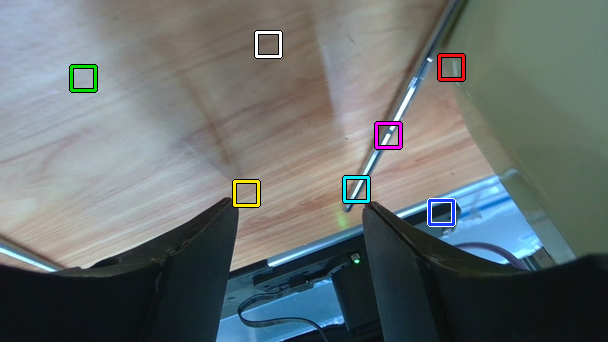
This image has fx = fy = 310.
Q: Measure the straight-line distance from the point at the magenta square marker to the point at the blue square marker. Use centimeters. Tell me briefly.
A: Approximately 14.9 centimetres.
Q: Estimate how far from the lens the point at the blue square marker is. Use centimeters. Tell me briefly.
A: 27.1 centimetres, roughly.
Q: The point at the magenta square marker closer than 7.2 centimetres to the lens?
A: No.
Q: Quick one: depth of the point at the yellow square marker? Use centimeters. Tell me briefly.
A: The depth is 17.1 centimetres.
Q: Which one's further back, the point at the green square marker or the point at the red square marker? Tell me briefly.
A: The point at the red square marker is farther.
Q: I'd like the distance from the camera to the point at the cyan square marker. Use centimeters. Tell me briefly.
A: Approximately 19.7 centimetres.
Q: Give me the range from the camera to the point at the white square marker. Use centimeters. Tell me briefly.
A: It's 10.0 centimetres away.
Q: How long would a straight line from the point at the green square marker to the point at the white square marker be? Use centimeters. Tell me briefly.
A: About 5.7 centimetres.
